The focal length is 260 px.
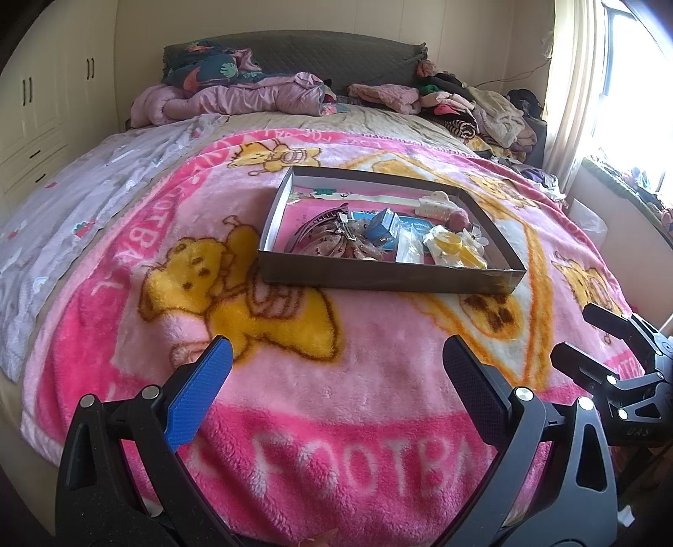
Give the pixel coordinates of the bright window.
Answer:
(630, 84)

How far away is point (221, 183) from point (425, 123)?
4.202ft

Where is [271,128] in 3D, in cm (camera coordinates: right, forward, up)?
(-23.8, 84.3, 52.1)

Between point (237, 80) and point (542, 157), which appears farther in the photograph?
point (542, 157)

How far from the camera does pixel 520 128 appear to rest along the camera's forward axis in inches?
50.90

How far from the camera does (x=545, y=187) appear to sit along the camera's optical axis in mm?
1084

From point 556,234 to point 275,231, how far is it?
1.918 feet

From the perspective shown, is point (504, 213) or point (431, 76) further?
point (431, 76)

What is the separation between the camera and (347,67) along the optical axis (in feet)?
5.048

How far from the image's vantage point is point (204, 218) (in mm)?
321

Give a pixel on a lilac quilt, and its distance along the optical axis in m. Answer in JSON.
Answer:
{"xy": [235, 101], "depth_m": 1.055}

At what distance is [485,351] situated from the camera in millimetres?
218

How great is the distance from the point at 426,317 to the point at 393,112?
158.6 centimetres

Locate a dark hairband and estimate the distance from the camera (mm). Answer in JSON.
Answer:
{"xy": [319, 216], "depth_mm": 292}

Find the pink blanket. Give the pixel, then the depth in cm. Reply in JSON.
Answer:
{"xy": [357, 399], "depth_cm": 18.1}

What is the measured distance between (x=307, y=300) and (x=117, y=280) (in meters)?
0.233

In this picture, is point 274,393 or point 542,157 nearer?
point 274,393

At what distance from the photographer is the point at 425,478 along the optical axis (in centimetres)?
13.7

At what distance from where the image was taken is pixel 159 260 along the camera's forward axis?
0.883 feet

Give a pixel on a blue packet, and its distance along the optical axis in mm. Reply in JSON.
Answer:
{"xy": [382, 223], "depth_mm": 285}

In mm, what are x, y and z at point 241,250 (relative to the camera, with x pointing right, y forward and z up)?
(-106, 277, 21)

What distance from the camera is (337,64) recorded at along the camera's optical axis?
151.9cm
